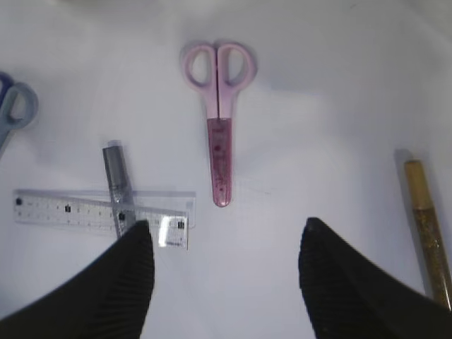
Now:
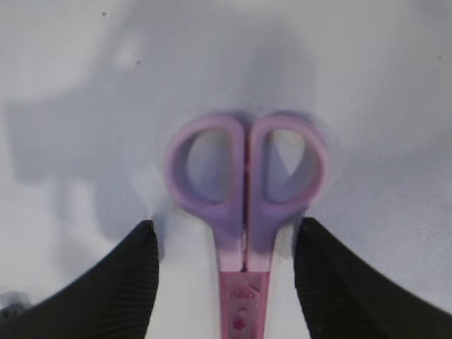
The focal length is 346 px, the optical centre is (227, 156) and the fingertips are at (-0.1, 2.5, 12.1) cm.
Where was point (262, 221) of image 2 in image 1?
[225, 91]
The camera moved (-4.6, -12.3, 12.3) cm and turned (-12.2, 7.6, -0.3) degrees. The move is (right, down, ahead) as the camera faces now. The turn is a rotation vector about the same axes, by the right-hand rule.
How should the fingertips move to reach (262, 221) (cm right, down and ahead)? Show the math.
Match in image 1: (225, 91)
Lens distortion: small
Corrected for the turn = (225, 91) rotated by (12.2, -7.6, 0.3) degrees = (178, 9)
Parallax in y = 9 - 221 = -212 px
Pixels from centre = 9 - 156 = -147 px
Depth = (focal length · move down - pixels from centre · move ahead) / parallax = (346 · (-12.3) - (-147) · 12.3) / (-212) = (-4255.8 - (-1808.1)) / (-212) = -2447.7 / (-212) = 11.5 cm
Right of the camera = (x - centre x) · depth / focal length = (262 - 227) · 11.5 / 346 = 1.2 cm
Down from the camera = (y - centre y) · depth / focal length = (221 - 156) · 11.5 / 346 = 2.2 cm
From the fingertips = (right, down, depth) - fingertips = (1.2, 2.2, 11.5) - (-0.1, 2.5, 12.1) = (1.3, -0.3, -0.6) cm
Between the fingers? yes
